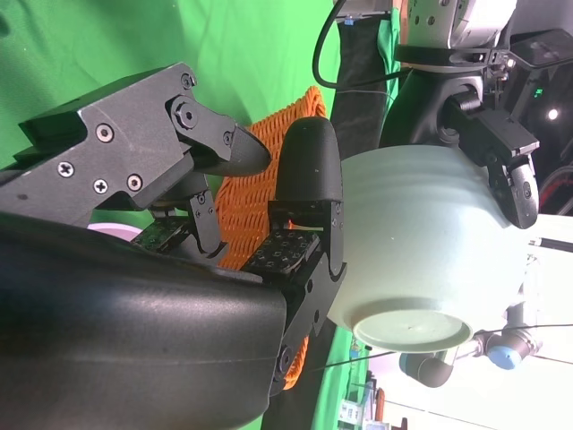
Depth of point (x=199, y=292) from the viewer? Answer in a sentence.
Point (x=199, y=292) appears at a camera distance of 8.1 cm.
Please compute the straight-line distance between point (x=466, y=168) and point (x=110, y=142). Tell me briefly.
Straight-line distance, point (x=466, y=168) to point (x=110, y=142): 23.2 cm.
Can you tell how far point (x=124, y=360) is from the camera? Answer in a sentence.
In this image, the depth of point (x=124, y=360) is roughly 6.6 cm.
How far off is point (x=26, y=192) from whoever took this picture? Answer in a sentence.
The depth at point (x=26, y=192) is 7.5 cm.
